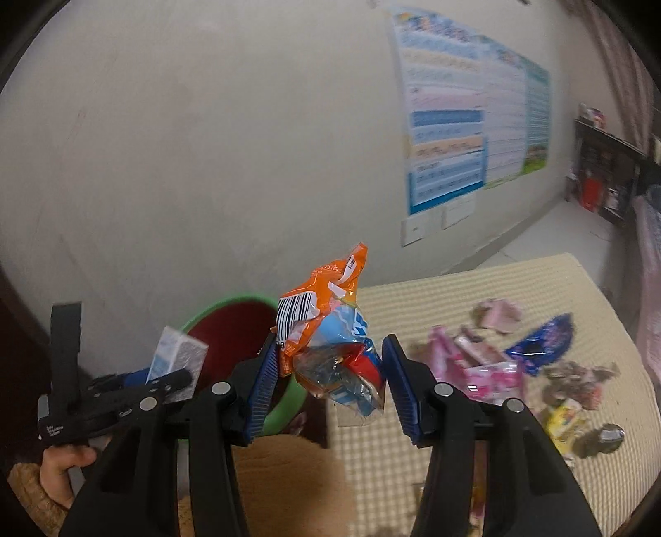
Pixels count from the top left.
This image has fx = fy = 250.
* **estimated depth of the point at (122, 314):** 16.9 inches
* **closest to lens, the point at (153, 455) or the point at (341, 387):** the point at (153, 455)
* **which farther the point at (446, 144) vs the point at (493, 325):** the point at (446, 144)
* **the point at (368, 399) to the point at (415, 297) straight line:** 11.5 inches
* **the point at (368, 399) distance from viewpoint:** 4.1 inches
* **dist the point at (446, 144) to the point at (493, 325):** 21.3 inches
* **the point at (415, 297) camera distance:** 14.7 inches
